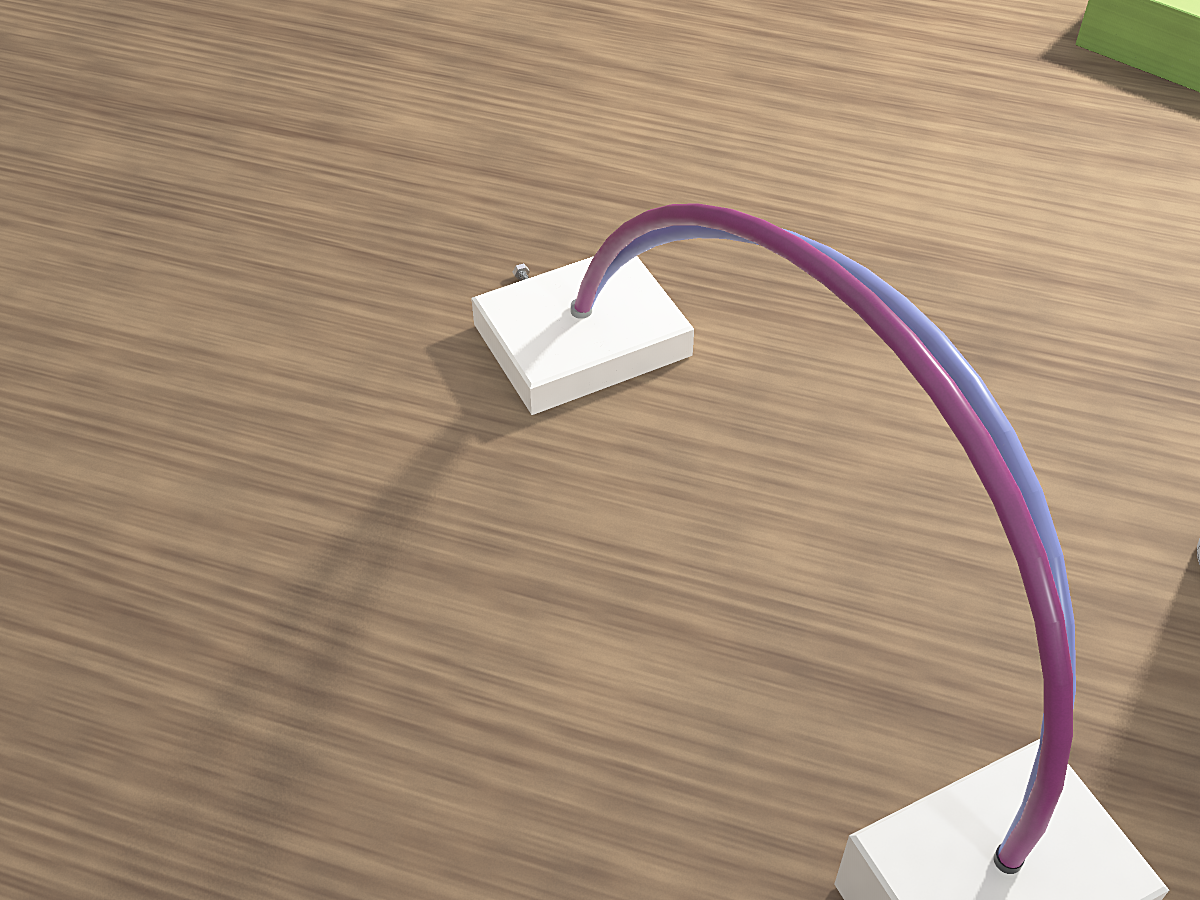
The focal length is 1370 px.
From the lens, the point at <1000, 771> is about 61.2 centimetres away.
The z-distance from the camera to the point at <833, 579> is 74.8 centimetres.
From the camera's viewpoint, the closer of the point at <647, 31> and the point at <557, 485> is the point at <557, 485>.
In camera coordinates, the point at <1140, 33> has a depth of 104.0 centimetres.
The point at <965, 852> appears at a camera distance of 58.7 centimetres.
